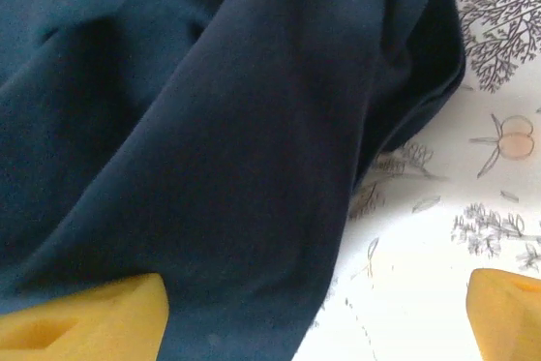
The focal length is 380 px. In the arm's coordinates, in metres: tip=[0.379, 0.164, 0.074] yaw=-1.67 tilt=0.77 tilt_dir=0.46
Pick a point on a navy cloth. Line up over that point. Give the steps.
Navy cloth: at (194, 106)
Where the gripper would land: (386, 262)
Error right in the image ≈ -0.016 m
Error up in the image ≈ 0.043 m
Image right, in the arm's axes = (cos(yaw), sin(yaw)) = (cos(-1.67), sin(-1.67)) = (-0.099, -0.995)
Image up, in the arm's axes = (-sin(yaw), cos(yaw)) = (0.995, -0.099)
Move = error right * image right + error up * image up = -0.016 * (-0.099, -0.995) + 0.043 * (0.995, -0.099) = (0.044, 0.012) m
Target = tip + move = (0.379, 0.164) + (0.044, 0.012) = (0.423, 0.176) m
Length of the move = sqrt(0.044^2 + 0.012^2) = 0.046 m
Lined up already (within 0.02 m)? 0.046 >= 0.02, so no
